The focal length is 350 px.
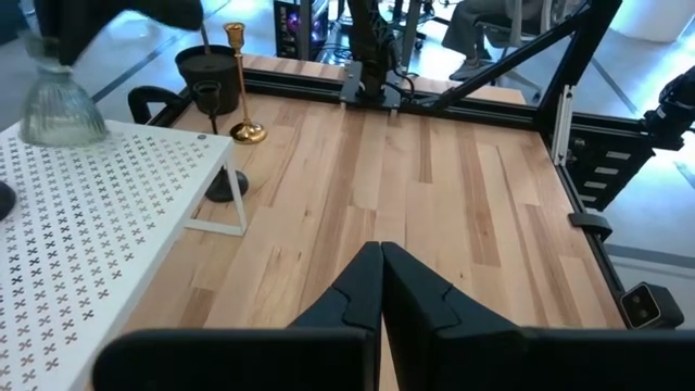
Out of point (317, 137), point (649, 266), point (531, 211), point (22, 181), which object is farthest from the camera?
point (649, 266)

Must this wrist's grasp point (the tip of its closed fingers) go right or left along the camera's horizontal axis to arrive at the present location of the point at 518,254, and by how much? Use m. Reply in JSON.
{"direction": "right", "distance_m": 0.241}

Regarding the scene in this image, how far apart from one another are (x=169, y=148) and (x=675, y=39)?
18.529 ft

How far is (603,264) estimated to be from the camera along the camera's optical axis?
51.6cm

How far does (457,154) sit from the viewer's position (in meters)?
0.693

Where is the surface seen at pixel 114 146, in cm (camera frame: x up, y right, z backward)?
(5.7, -25.2, -37.4)

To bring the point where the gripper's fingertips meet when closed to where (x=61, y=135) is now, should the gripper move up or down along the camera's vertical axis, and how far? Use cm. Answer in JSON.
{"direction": "up", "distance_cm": 8.0}

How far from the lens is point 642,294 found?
0.428 meters

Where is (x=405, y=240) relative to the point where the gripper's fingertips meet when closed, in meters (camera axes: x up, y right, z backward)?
(-0.043, 0.073, -0.416)

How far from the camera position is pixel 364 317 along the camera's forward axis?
0.062 m

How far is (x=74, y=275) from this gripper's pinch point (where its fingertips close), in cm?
27.7

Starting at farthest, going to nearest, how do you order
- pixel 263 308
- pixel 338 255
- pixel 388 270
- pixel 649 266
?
pixel 649 266
pixel 338 255
pixel 263 308
pixel 388 270

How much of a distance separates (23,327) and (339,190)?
0.422 meters

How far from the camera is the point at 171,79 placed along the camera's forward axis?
8.642 ft

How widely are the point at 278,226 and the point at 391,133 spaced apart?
1.100 feet

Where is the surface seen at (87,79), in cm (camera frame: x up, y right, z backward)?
(86.5, -190.5, -252.8)

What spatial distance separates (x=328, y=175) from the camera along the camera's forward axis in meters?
0.621

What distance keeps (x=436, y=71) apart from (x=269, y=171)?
2.512 metres

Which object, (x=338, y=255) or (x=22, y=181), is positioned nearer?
(x=22, y=181)

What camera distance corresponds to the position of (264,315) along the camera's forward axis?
0.424m

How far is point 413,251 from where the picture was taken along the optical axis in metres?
0.511

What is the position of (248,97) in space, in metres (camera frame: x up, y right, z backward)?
(0.233, -0.232, -0.803)

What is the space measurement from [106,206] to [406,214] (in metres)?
0.399

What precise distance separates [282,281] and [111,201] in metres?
0.220

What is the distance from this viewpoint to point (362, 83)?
2.513 feet

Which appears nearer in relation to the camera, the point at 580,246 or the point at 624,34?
the point at 580,246

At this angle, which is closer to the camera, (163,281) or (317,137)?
(163,281)
